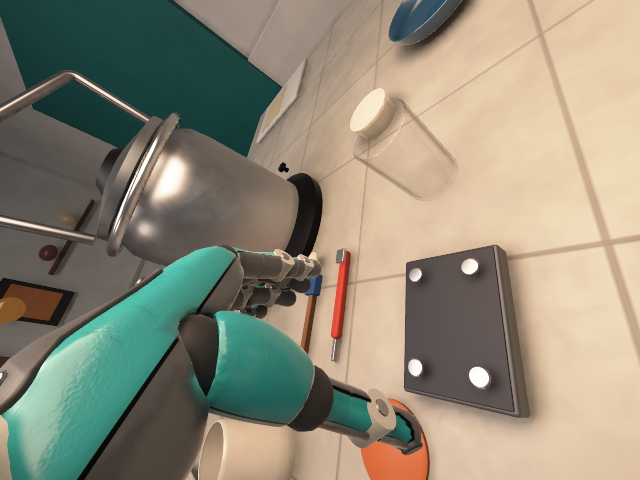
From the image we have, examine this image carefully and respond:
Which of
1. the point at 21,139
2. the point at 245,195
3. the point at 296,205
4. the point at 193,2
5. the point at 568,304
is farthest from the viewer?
the point at 21,139

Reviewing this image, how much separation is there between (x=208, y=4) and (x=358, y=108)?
1632 millimetres

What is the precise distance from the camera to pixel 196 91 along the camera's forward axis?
7.024ft

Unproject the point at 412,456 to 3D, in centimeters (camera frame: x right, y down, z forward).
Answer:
(11.4, 26.6, 32.2)

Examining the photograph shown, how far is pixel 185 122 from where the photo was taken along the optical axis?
97.37 inches

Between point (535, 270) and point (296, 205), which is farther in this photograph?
point (296, 205)

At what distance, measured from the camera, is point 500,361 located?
26.9 centimetres

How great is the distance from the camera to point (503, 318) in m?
0.283

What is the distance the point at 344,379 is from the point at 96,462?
1.589ft

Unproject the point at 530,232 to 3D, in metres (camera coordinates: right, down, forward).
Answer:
(0.254, -0.009, 0.317)

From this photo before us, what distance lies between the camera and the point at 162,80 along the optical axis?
2.094 m

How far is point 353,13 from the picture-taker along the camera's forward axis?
1156 mm

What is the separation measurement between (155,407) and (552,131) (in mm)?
471

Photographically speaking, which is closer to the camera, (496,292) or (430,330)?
(496,292)

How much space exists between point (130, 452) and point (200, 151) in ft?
2.236

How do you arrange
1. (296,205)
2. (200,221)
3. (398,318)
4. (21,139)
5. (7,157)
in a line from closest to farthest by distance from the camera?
(398,318), (200,221), (296,205), (21,139), (7,157)

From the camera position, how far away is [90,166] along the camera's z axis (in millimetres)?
3517

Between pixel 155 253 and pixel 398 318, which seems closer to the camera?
pixel 398 318

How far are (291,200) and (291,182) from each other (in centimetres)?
14.3

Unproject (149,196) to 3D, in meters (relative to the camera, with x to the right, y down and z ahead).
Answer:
(-0.364, -0.093, 0.559)

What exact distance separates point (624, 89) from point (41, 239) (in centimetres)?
523.6

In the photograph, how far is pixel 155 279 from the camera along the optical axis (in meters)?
0.063

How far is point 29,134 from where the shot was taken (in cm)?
307.1
